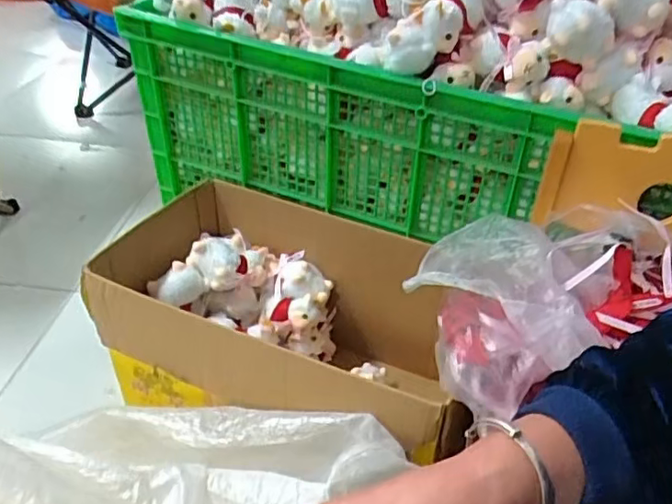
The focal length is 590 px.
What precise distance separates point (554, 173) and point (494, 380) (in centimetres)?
26.1

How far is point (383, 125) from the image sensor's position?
2.793ft

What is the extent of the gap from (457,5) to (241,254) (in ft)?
1.613

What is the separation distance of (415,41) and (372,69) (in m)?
0.071

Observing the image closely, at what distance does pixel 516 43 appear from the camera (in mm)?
743

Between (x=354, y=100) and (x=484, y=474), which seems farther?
(x=354, y=100)

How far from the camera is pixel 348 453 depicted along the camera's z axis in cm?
61.9

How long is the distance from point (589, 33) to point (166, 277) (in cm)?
68.6

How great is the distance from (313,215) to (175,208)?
0.216m

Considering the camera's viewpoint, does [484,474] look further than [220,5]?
No

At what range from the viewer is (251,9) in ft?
2.915

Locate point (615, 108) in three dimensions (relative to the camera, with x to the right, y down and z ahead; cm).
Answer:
(34.9, -17.8, 71.5)

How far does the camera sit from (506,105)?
742mm

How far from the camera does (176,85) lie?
3.093ft

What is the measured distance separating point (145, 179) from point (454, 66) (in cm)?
110.5

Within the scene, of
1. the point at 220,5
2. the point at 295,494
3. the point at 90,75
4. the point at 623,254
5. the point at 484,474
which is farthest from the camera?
the point at 90,75

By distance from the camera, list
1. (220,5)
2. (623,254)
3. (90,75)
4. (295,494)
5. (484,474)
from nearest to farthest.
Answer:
(484,474) < (295,494) < (623,254) < (220,5) < (90,75)

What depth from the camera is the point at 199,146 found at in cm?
101.3

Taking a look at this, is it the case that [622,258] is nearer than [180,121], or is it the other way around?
[622,258]

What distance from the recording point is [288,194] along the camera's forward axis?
0.975m

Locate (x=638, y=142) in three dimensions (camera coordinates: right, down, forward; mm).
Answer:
(354, -129, 667)

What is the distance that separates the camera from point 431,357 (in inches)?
39.59

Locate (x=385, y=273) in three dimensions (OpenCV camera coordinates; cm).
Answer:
(8.1, 3.6, 94.6)
